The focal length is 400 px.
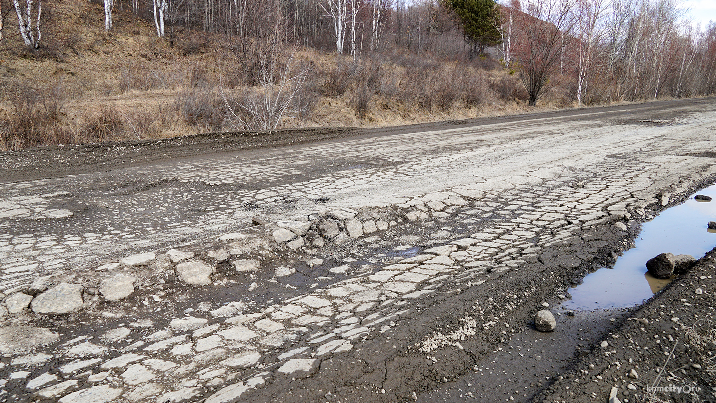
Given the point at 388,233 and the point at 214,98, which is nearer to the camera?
the point at 388,233

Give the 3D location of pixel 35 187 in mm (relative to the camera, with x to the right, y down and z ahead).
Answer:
(-4698, -204, 5785)

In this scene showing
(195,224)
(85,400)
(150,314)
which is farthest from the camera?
(195,224)

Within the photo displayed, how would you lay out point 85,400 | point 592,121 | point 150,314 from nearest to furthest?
1. point 85,400
2. point 150,314
3. point 592,121

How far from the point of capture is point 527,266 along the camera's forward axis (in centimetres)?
355

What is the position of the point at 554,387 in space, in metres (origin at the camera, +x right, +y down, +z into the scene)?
(1.06, 1.00, 2.14)

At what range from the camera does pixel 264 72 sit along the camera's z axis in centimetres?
1130

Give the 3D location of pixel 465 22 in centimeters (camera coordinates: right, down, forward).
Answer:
(1015, -1685, 3734)

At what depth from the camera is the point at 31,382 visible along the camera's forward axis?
7.29 feet

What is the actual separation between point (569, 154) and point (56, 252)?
29.0 ft

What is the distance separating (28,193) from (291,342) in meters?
5.16

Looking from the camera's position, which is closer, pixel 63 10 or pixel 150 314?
pixel 150 314

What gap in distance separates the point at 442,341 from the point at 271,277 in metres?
1.65

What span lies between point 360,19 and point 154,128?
2451 cm

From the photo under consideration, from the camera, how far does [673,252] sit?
4.17 meters

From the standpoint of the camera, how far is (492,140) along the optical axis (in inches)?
404

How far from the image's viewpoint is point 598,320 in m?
2.88

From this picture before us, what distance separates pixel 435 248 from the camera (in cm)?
407

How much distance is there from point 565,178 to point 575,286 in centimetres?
378

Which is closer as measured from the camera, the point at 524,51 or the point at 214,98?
the point at 214,98

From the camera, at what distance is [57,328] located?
2717mm

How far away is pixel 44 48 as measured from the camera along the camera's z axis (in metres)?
18.5

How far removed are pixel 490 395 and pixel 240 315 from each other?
178 cm
